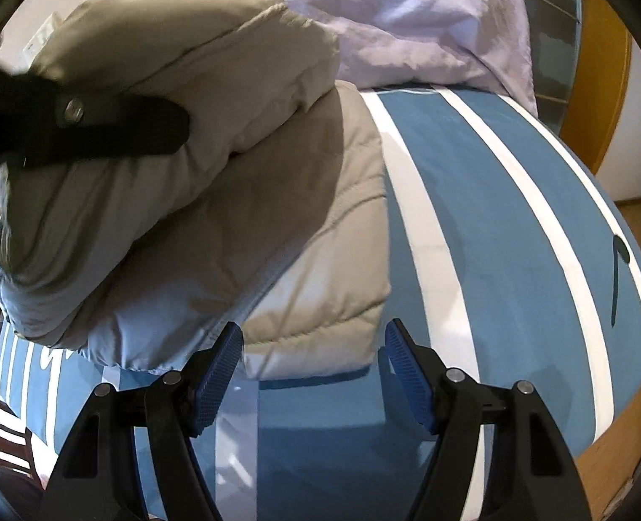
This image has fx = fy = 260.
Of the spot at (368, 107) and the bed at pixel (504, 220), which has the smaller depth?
bed at pixel (504, 220)
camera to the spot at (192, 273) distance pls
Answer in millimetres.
108
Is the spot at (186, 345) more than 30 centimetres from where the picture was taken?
no
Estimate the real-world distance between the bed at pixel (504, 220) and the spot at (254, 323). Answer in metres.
0.20
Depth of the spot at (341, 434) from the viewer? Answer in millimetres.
114
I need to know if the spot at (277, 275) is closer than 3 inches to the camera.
no
